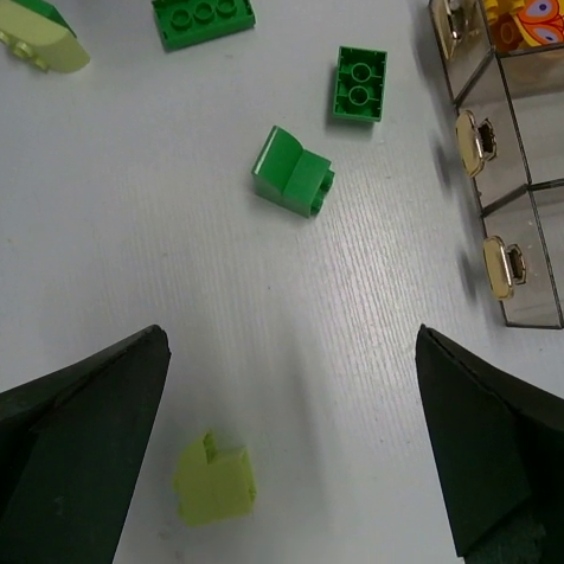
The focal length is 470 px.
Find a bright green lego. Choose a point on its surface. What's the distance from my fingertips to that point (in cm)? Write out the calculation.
Where the fingertips would meet: at (291, 338), depth ~ 14.9 cm
Bright green lego: at (213, 481), depth ~ 26.3 cm
Ahead = object depth - fingertip depth = 26.3 - 14.9 = 11.4 cm
Right of the fingertips ~ -4.9 cm
Down from the fingertips ~ 9.4 cm
Distance = sqrt(ahead**2 + right**2 + down**2) = sqrt(11.4**2 + (-4.9)**2 + 9.4**2) = 15.6 cm
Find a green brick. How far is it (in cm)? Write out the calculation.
Position in the image: (361, 69)
Edge pixels: (355, 119), (364, 49)
Size in the image = sqrt((364 - 355)**2 + (119 - 49)**2) = 71 px
Actual size ~ 4.5 cm
Distance from the camera = focal length * actual size / size in the image = 470 * 4.5 / 71 = 29.8 cm
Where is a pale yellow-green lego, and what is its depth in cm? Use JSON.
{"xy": [40, 42], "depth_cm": 28.5}
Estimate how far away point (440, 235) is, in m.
0.315
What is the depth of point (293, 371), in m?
0.303
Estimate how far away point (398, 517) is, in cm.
29.6
